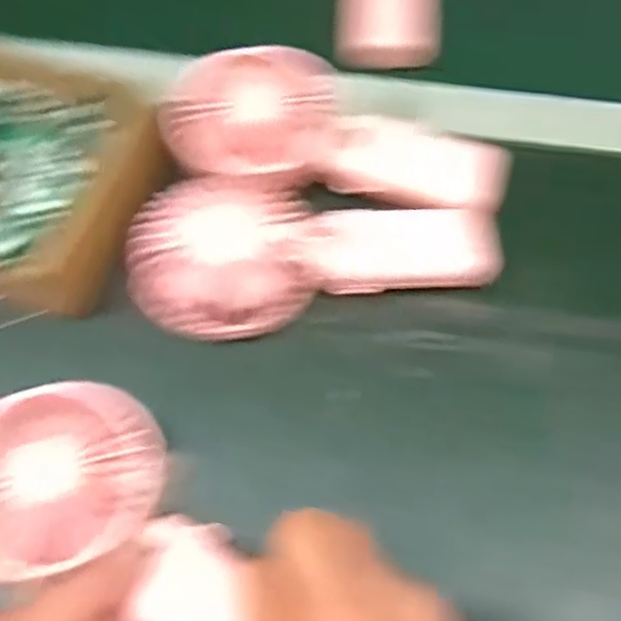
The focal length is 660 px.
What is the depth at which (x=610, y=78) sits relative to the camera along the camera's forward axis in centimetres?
77.8

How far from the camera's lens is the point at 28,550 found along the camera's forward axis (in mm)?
289

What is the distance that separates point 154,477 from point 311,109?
226mm

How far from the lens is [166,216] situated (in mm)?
351

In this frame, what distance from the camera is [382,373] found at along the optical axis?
47.8 cm

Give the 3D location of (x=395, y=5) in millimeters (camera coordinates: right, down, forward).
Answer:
(58, -210, 457)

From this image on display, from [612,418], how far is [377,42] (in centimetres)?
29.8

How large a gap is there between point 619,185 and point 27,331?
15.43 inches

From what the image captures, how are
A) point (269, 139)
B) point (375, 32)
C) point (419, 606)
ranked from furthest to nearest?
point (375, 32) > point (269, 139) > point (419, 606)

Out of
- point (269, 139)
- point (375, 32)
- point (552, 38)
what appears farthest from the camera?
point (552, 38)

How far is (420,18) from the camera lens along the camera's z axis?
18.22 inches

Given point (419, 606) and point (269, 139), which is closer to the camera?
point (419, 606)

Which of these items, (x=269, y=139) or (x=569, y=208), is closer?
(x=269, y=139)

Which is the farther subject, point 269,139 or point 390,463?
point 390,463

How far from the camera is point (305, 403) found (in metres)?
0.477

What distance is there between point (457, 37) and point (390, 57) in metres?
0.409

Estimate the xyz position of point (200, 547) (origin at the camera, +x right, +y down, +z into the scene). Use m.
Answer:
(-0.050, 0.108, 0.303)

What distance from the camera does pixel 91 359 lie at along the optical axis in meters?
0.409

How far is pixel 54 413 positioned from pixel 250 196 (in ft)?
0.497

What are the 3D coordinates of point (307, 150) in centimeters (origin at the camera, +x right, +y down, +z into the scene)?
(-0.2, -9.4, 38.8)

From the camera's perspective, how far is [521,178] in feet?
1.557

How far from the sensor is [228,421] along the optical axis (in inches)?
18.06

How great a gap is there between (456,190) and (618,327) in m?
0.158
